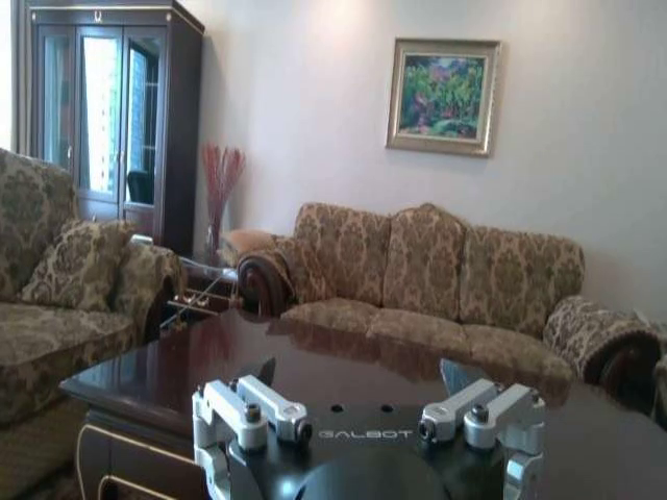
Measured across, the framed painting comes to seventy-seven centimetres.
In camera coordinates, the framed painting has a depth of two hundred sixty centimetres.
